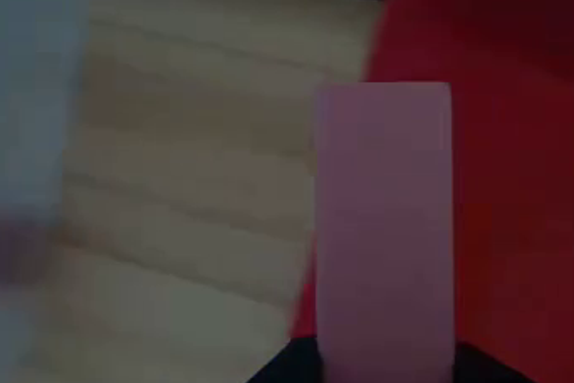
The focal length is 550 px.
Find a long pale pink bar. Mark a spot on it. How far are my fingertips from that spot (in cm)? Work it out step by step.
Where the fingertips would meet: at (389, 359), depth ≈ 10.9 cm
Long pale pink bar: at (385, 281), depth ≈ 9.7 cm
Forward = object depth - fingertip depth = 9.7 - 10.9 = -1.2 cm
Right of the fingertips ≈ -0.2 cm
Down from the fingertips ≈ -1.6 cm
Distance = √(forward² + right² + down²) = √((-1.2)² + (-0.2)² + (-1.6)²) = 2.0 cm
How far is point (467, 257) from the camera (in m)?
0.214
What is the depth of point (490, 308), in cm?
21.2
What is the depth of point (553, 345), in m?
0.210
